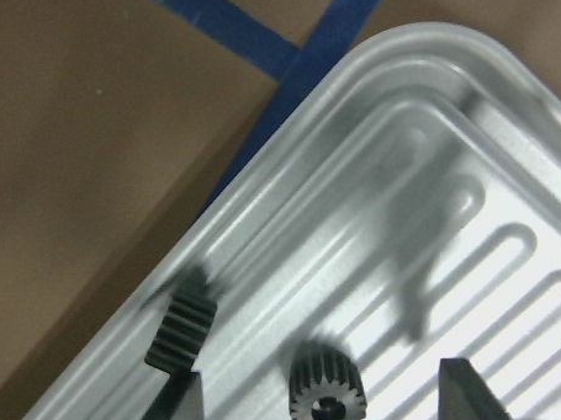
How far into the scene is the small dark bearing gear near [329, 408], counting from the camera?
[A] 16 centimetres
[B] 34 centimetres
A

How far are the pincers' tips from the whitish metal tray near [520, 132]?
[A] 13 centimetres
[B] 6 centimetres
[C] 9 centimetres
C

